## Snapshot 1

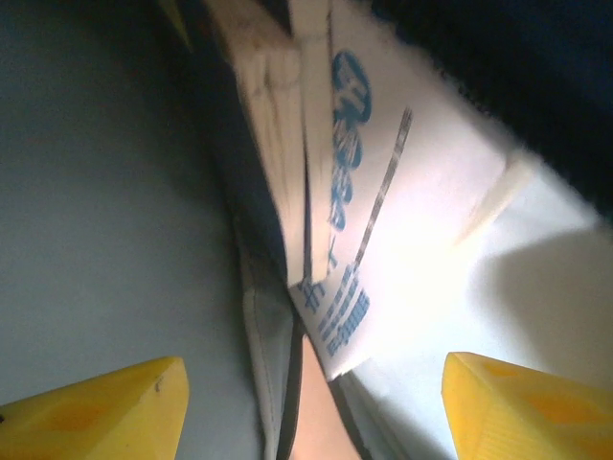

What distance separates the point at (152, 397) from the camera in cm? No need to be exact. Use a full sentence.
From the look of it, the point at (152, 397) is 8 centimetres from the camera.

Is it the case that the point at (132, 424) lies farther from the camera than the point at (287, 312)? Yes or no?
No.

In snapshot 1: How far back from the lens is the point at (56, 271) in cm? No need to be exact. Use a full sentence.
The point at (56, 271) has a depth from the camera of 16 centimetres.

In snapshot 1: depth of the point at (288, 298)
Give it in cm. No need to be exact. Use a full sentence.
Relative to the camera, the point at (288, 298) sits at a depth of 25 centimetres.

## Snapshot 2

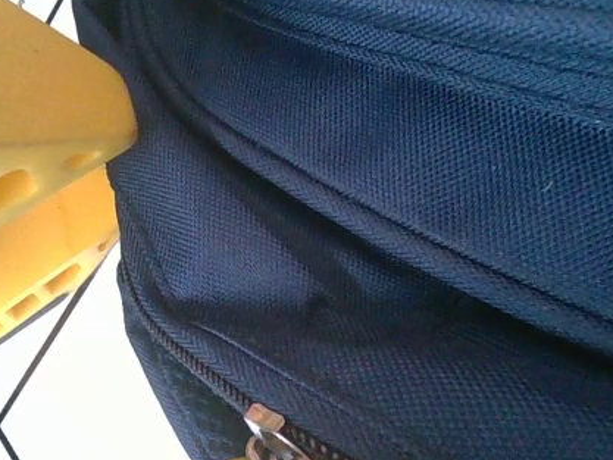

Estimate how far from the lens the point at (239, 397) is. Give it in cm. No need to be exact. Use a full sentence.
From the look of it, the point at (239, 397) is 8 centimetres from the camera.

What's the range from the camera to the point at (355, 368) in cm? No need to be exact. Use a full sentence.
The distance from the camera to the point at (355, 368) is 8 centimetres.

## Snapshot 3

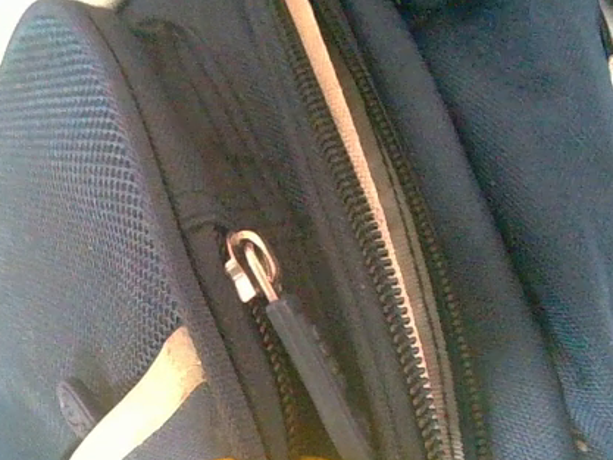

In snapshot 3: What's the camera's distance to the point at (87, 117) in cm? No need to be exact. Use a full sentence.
From where the picture was taken, the point at (87, 117) is about 10 centimetres away.

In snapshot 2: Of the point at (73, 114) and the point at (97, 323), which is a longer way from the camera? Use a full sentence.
In terms of distance to the camera, between the point at (73, 114) and the point at (97, 323) the larger belongs to the point at (97, 323).

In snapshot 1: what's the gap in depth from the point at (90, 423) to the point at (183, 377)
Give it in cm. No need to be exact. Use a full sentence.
The range offset of the point at (183, 377) beyond the point at (90, 423) is 3 centimetres.

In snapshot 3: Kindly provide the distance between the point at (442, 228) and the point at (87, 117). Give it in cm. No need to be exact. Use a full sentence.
A straight line from the point at (442, 228) to the point at (87, 117) would be 7 centimetres long.

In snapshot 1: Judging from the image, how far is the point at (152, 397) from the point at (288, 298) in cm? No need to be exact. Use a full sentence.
As the crow flies, the point at (152, 397) to the point at (288, 298) is 18 centimetres.

